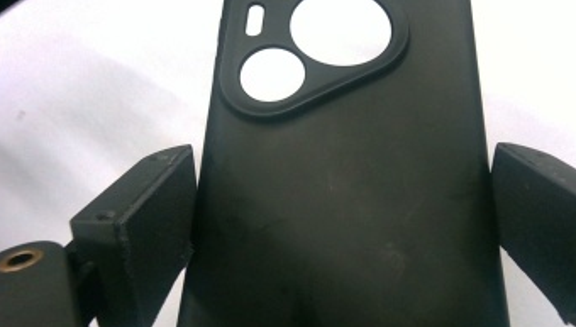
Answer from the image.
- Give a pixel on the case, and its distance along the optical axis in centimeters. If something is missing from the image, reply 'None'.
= 339,249, 8.8cm
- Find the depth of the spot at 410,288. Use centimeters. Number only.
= 8.3
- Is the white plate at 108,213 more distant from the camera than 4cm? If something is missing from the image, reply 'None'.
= None
